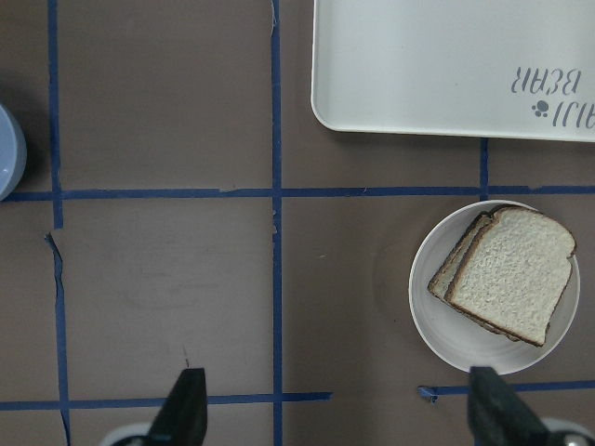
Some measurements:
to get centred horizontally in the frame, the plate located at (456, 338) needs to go left.
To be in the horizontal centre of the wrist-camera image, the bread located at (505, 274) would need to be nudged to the left.
